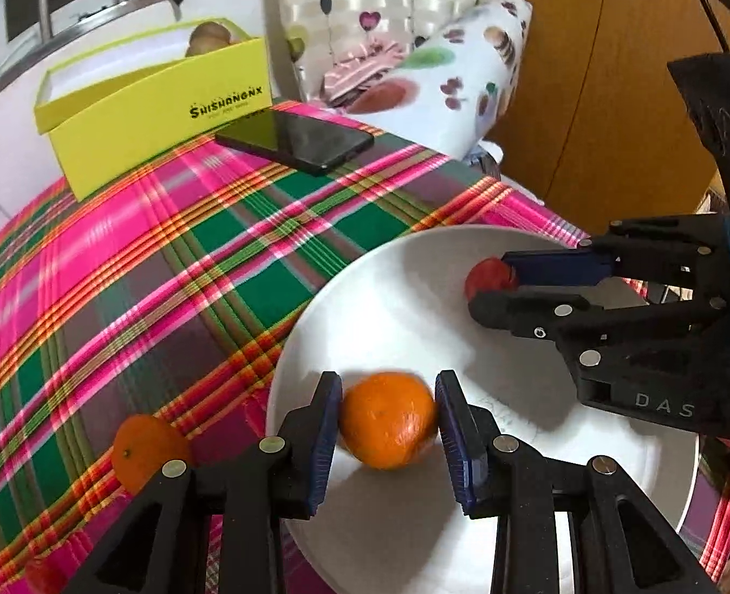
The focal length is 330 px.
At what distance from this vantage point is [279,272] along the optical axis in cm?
18.5

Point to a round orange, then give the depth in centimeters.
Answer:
(389,419), 10.5 centimeters

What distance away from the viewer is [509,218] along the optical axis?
0.213 metres

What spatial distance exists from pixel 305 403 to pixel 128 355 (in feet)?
0.378

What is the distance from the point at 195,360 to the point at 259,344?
0.117 ft

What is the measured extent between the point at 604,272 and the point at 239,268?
0.195 metres

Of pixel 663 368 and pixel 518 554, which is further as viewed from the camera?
pixel 663 368

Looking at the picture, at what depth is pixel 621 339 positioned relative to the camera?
8.5cm

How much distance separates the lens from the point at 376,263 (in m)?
0.155

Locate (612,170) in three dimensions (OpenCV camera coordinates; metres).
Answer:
(0.622, -0.323, 0.629)

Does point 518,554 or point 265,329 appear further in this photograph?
point 265,329

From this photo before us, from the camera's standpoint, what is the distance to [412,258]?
0.162 meters

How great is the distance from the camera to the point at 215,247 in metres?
0.201

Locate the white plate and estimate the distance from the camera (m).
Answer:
[334,327], 0.140 m

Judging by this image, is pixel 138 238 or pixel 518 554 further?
pixel 138 238

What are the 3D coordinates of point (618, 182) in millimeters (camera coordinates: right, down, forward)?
(640, -293, 634)

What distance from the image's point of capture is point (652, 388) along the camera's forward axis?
0.204 feet

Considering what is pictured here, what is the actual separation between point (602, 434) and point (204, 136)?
1.413 feet

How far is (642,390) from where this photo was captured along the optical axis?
0.064m
